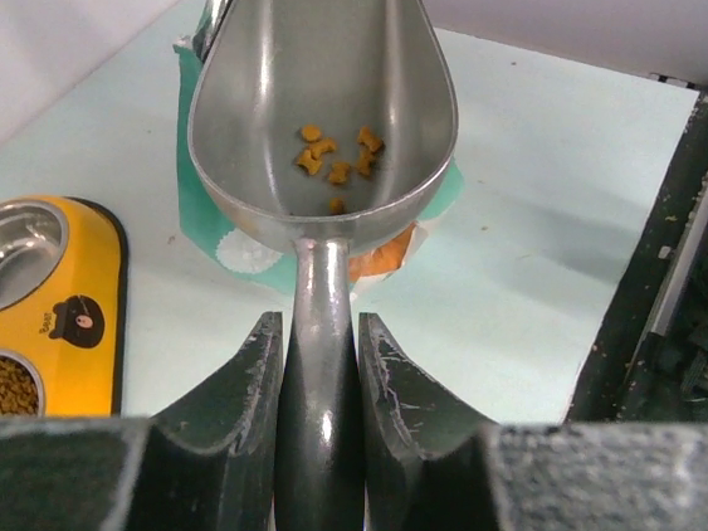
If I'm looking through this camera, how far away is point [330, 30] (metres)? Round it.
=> 0.21 m
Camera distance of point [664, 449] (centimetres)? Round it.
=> 3 cm
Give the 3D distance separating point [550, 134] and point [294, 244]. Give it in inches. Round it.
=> 19 in
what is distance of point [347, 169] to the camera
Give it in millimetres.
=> 191 mm
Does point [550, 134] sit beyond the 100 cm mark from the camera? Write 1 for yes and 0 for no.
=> 0
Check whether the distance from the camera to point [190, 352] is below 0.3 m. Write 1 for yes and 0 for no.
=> 0
